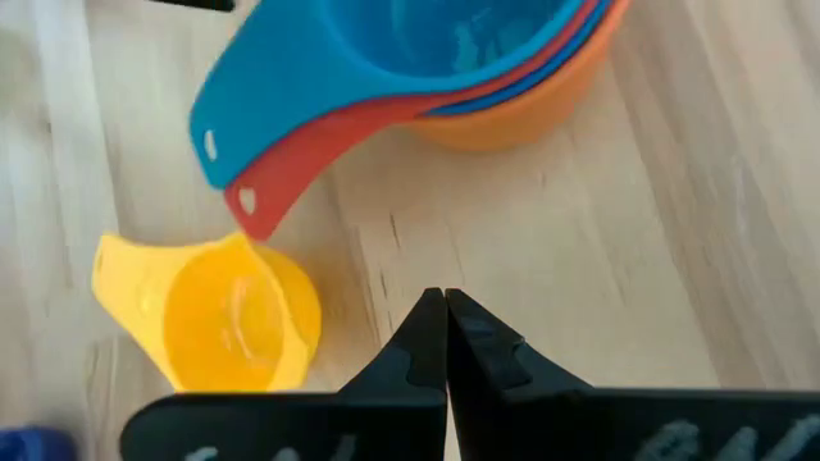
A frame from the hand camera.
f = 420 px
Which way, right or left, should the robot turn its wrist to bring the small yellow plastic measuring cup located at (212, 301) to the middle of the picture? Answer: Left.
Suppose a person claims the light blue measuring cup located at (323, 55) is closer to the lens than the small yellow plastic measuring cup located at (212, 301). Is that person right or wrong? Answer: Right.
If both were identical tools, which would look smaller to this wrist camera, the small yellow plastic measuring cup located at (212, 301) or the light blue measuring cup located at (323, 55)? Answer: The small yellow plastic measuring cup.
Turn the image a quarter turn counterclockwise. Which of the light blue measuring cup located at (323, 55) or the small yellow plastic measuring cup located at (212, 301) would then be further right? Answer: The small yellow plastic measuring cup.
